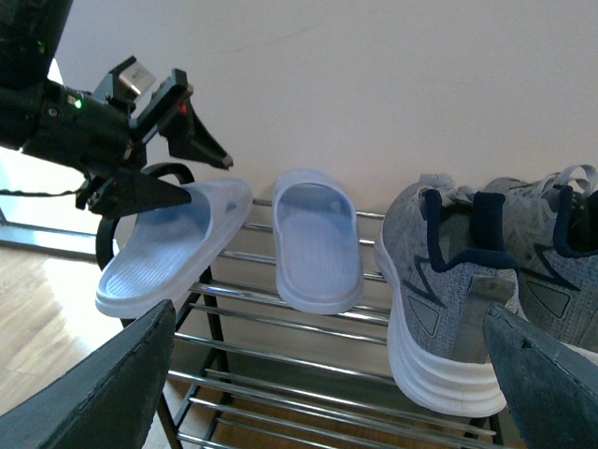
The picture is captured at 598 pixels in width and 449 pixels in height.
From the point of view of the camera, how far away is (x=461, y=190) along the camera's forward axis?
1.020ft

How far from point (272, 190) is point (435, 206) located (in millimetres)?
298

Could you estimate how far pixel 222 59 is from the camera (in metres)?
0.456

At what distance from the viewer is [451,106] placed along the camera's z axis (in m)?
0.425

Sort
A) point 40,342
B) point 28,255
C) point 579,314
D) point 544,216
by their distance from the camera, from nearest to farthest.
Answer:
point 579,314 → point 544,216 → point 40,342 → point 28,255

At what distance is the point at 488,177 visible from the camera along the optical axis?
0.456 meters

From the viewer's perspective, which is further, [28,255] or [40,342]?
[28,255]

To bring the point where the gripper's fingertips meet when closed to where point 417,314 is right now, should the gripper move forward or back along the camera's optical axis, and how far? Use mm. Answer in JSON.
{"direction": "forward", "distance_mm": 143}

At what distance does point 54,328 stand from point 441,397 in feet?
3.836

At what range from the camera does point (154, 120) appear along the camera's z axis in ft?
1.024

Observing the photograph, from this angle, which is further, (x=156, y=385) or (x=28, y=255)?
(x=28, y=255)

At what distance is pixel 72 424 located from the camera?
6.0 cm

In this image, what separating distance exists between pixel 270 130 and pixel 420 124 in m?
0.188

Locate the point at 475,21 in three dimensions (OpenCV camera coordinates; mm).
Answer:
(181, -214, 379)

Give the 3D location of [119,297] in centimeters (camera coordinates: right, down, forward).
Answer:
(-14.6, 5.6, 30.1)

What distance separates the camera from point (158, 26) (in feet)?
1.485

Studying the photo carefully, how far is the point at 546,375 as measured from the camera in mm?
77

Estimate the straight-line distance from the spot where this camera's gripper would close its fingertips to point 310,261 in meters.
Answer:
0.269

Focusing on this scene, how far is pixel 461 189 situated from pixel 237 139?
1.010 ft

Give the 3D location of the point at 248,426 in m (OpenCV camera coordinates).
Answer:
(-0.105, 0.405, 0.760)

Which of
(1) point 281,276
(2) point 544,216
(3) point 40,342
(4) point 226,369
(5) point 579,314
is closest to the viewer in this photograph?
(5) point 579,314

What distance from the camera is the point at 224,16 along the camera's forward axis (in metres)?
0.430

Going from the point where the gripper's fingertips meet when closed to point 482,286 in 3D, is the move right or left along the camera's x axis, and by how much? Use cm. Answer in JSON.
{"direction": "right", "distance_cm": 8.5}

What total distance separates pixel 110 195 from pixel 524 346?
0.311m

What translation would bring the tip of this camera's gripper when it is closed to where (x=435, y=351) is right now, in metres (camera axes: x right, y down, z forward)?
(0.076, 0.052, 0.126)

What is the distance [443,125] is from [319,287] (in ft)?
0.831

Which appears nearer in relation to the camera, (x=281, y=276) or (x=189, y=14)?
(x=281, y=276)
